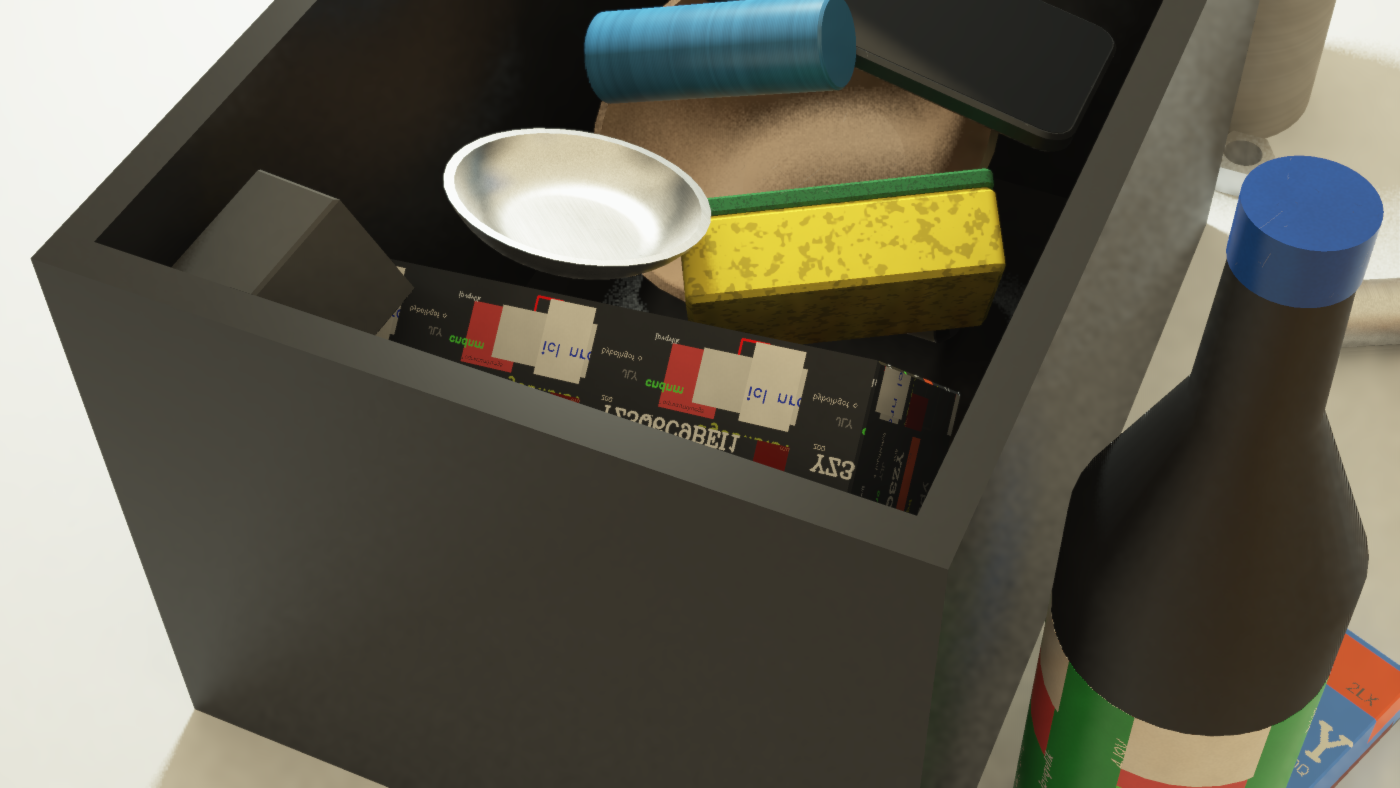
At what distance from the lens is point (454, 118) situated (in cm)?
72.9

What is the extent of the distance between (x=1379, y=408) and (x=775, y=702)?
14.11 inches

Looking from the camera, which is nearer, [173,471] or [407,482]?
[407,482]

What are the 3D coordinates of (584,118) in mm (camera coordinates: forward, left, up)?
(843, 48, 115)

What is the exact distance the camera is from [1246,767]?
53.4 cm

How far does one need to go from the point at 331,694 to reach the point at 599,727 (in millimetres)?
108

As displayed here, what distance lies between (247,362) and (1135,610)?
0.237 metres

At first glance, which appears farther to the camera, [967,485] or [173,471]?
[173,471]

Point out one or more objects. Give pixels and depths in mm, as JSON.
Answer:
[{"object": "cylinder", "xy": [720, 50], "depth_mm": 679}, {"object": "bowl", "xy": [576, 202], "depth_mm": 648}]

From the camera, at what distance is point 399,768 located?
671mm

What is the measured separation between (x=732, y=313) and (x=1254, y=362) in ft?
0.768

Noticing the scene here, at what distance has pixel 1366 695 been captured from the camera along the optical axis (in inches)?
26.47

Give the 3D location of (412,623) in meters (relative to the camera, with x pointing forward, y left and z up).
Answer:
(0.596, 0.085, -0.068)

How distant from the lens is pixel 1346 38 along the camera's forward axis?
3.098 ft

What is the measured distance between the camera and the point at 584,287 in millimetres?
838

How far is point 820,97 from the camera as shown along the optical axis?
80.0cm

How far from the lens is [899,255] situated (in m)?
0.640

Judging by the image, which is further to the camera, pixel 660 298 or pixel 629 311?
pixel 660 298
